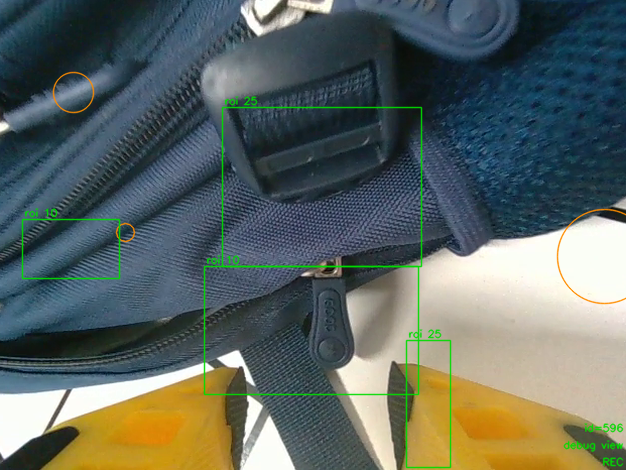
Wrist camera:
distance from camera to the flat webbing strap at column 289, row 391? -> 134 millimetres
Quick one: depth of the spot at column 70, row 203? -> 91 millimetres
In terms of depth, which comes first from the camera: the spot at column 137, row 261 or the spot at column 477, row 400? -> The spot at column 477, row 400
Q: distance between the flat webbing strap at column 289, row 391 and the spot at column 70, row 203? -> 89 millimetres
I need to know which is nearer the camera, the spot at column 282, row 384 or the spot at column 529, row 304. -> The spot at column 529, row 304
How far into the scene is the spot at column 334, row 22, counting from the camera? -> 66 millimetres
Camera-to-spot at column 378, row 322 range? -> 133 millimetres
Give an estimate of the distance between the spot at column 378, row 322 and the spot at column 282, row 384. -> 39 millimetres
